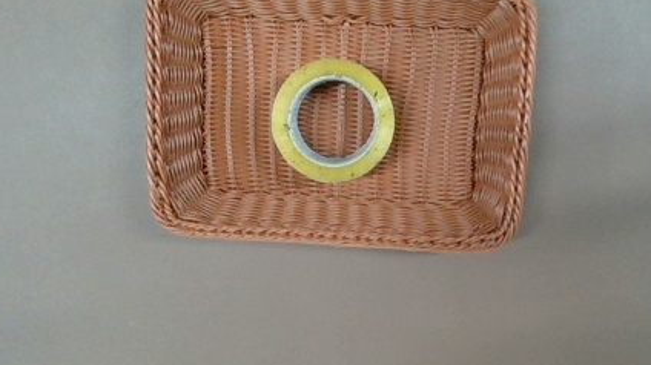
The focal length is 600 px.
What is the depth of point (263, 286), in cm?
62.8
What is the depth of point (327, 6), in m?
0.56
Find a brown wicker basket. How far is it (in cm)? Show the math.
Position in the image: (449, 42)
Endpoints: (148, 94), (531, 118)
Apparent size = √((531 − 148)² + (118 − 94)²) = 384 px
Real size ≈ 34.5 cm
Distance = focal length × real size / apparent size = 600 × 34.5 / 384 = 53.9 cm
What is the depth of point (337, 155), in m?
0.60
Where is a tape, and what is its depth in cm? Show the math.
Position in the image: (326, 169)
Endpoints: (333, 59), (333, 181)
Apparent size = 181 − 59 = 122 px
Real size ≈ 11.2 cm
Distance = focal length × real size / apparent size = 600 × 11.2 / 122 = 55.1 cm
